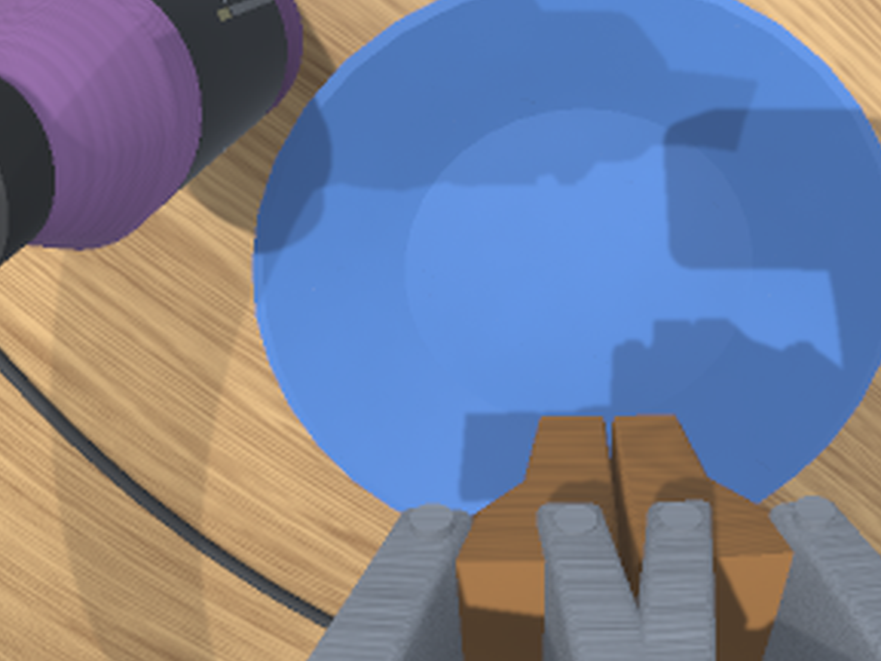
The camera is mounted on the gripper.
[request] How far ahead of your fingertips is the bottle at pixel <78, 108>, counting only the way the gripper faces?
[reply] 18 mm.
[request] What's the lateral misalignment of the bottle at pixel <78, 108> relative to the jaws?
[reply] Left by 79 mm.
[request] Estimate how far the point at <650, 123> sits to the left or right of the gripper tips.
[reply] Right by 20 mm.
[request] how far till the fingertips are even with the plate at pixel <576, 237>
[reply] 114 mm.
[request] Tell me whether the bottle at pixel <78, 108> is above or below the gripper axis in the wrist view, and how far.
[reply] Up by 50 mm.
